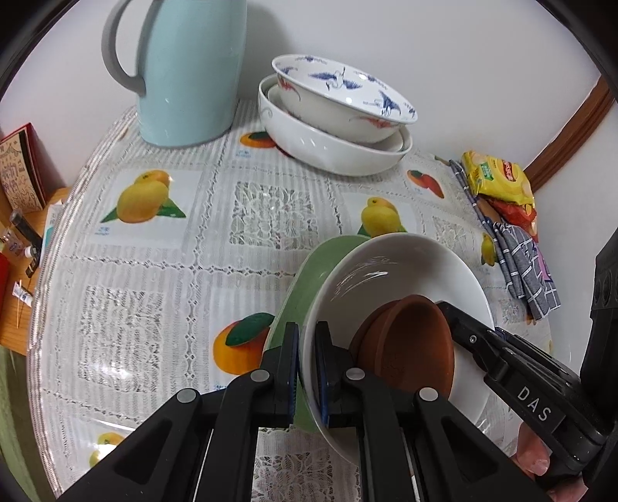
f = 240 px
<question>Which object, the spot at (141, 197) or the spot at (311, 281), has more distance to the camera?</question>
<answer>the spot at (141, 197)</answer>
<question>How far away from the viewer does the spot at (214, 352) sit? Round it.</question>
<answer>15 cm</answer>
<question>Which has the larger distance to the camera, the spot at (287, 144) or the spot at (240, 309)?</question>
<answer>the spot at (287, 144)</answer>
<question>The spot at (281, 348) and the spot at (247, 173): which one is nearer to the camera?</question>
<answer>the spot at (281, 348)</answer>
